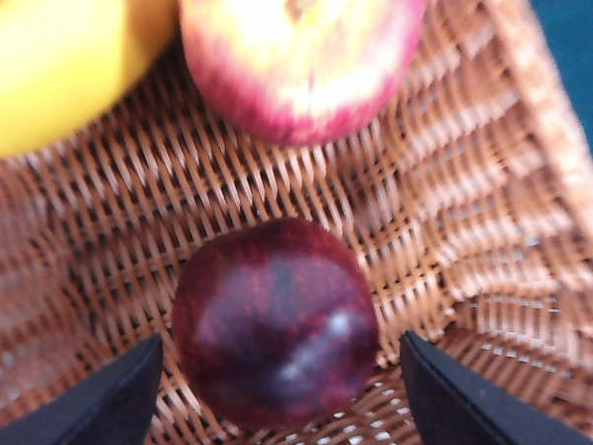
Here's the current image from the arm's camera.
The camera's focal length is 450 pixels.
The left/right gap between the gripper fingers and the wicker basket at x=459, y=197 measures 6.2 centimetres to the right.
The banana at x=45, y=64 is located 9.8 centimetres from the end effector's fingertips.
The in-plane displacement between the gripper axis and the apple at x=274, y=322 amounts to 0.3 centimetres to the left and 1.3 centimetres up.
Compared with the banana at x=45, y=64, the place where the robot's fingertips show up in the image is lower.
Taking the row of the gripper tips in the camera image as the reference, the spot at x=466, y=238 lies above it.
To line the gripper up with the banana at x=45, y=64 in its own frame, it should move 6.3 centimetres to the left and 7.2 centimetres up.
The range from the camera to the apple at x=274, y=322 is 11.1 centimetres.
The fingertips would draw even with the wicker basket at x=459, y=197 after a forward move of 5.1 centimetres.
